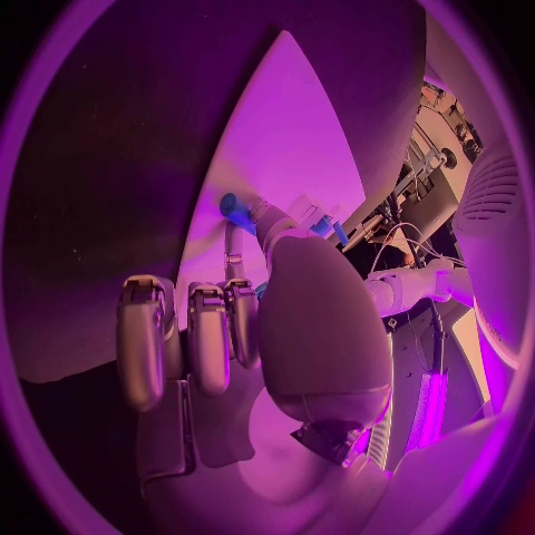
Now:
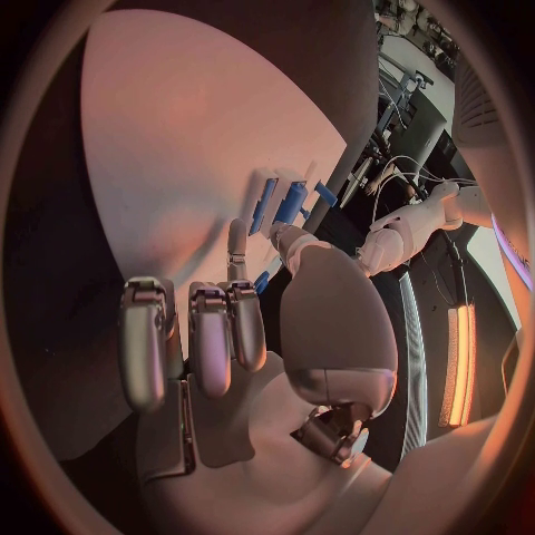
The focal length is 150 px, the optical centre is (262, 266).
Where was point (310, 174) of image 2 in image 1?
[334, 213]
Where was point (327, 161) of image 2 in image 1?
[347, 206]
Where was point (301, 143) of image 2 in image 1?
[336, 187]
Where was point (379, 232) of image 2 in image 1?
[375, 282]
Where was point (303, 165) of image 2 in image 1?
[330, 204]
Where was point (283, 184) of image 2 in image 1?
[319, 213]
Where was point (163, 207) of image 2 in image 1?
[247, 190]
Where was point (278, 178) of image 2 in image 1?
[317, 207]
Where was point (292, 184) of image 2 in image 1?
[324, 215]
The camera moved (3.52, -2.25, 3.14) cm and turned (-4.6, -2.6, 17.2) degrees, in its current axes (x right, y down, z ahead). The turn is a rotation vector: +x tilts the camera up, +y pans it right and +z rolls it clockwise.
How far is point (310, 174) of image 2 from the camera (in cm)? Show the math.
Same point in image 1: (334, 213)
Lens distortion: too large to triangulate
Depth by eye: about 19.0 cm
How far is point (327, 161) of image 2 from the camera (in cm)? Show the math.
Same point in image 1: (347, 206)
Lens distortion: too large to triangulate
Depth by eye: about 21.9 cm
